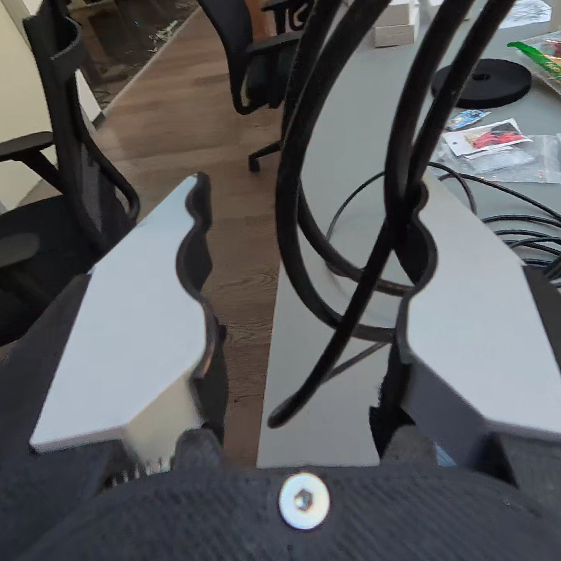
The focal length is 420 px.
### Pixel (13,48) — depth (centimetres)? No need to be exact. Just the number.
235

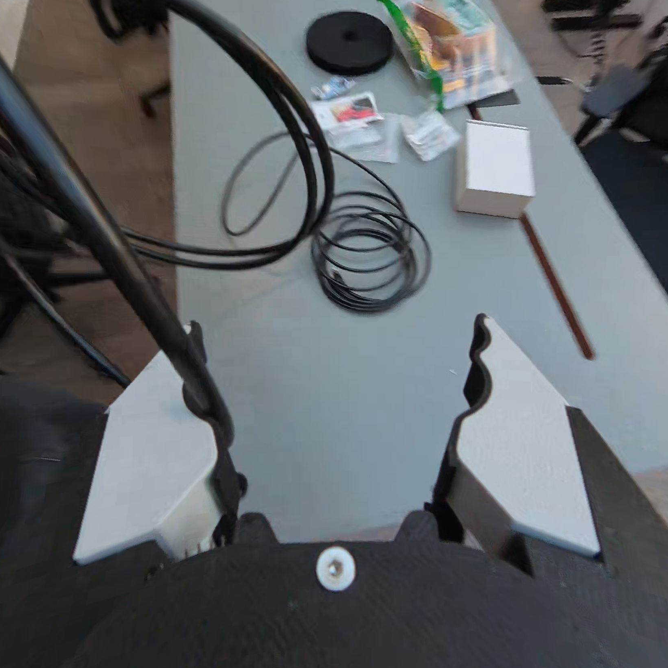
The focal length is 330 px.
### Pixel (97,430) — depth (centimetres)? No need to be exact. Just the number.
8

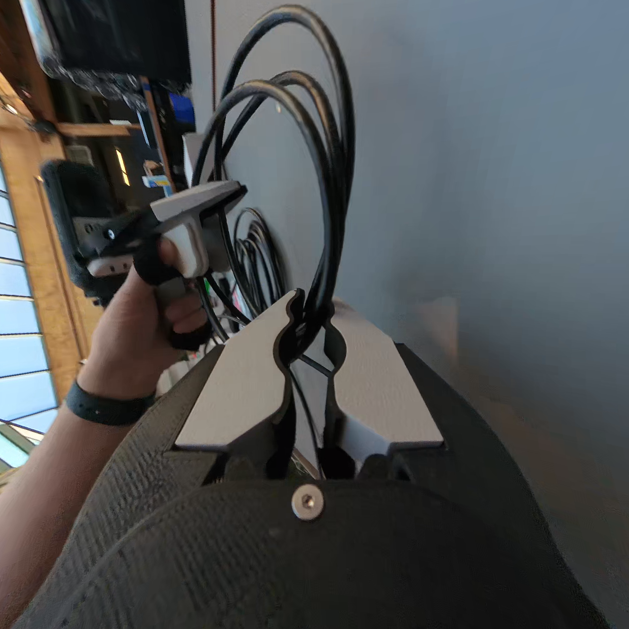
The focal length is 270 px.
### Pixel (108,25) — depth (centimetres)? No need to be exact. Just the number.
85

